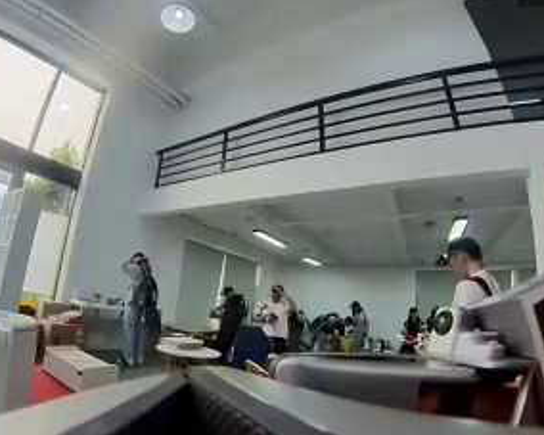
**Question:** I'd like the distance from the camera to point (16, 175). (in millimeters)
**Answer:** 2641 mm.

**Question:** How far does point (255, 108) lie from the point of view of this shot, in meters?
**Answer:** 3.98 m.

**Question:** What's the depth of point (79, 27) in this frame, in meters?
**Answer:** 2.92 m.

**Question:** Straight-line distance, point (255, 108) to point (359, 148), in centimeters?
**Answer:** 166 cm.

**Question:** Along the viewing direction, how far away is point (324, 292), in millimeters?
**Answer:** 6552 mm.

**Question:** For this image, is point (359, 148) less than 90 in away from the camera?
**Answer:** Nope.

